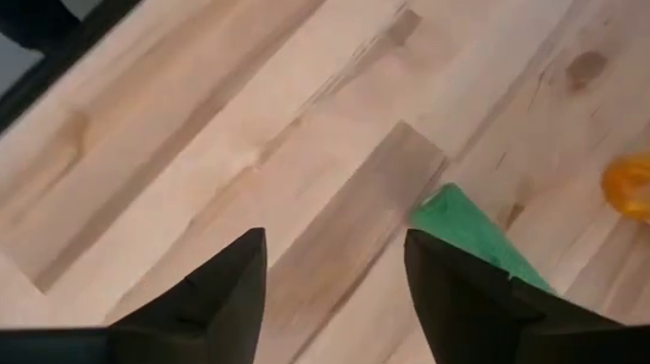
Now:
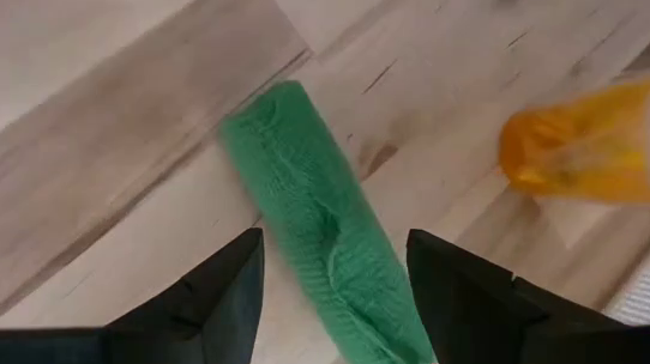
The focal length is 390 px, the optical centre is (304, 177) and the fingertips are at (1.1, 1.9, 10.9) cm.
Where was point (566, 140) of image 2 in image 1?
out of view
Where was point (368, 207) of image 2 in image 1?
[514, 249]
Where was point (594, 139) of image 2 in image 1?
out of view
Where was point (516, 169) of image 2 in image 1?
[623, 203]
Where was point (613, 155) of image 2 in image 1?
out of view
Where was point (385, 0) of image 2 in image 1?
[490, 112]
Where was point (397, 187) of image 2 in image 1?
[532, 232]
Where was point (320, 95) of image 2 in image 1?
[464, 183]
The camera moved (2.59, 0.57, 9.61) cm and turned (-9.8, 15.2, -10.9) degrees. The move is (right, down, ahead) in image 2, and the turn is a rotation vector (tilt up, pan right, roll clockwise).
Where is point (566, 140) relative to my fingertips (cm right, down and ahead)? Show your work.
In image 1: out of view, so can't triangulate
Estimated depth: about 13.5 cm
Right of the camera = (x - centre x) * depth / focal length = (566 - 304) * 13.5 / 390 = 9.1 cm
Down from the camera = (y - centre y) * depth / focal length = (140 - 177) * 13.5 / 390 = -1.3 cm
Offset = (right, down, depth) - fingertips = (9.1, -1.3, 13.5) - (1.1, 1.9, 10.9) = (8.0, -3.2, 2.6) cm
Would closing now pinch that exact spot? no
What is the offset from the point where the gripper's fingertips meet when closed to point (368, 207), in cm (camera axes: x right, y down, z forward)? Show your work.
In image 1: (514, 249)
Lens distortion: small, but the point shifts too little to triangulate reliably
Estimated depth: about 13.4 cm
Right of the camera = (x - centre x) * depth / focal length = (368 - 304) * 13.4 / 390 = 2.2 cm
Down from the camera = (y - centre y) * depth / focal length = (207 - 177) * 13.4 / 390 = 1.0 cm
Offset = (right, down, depth) - fingertips = (2.2, 1.0, 13.4) - (1.1, 1.9, 10.9) = (1.1, -0.9, 2.5) cm
Would closing now pinch that exact spot? no
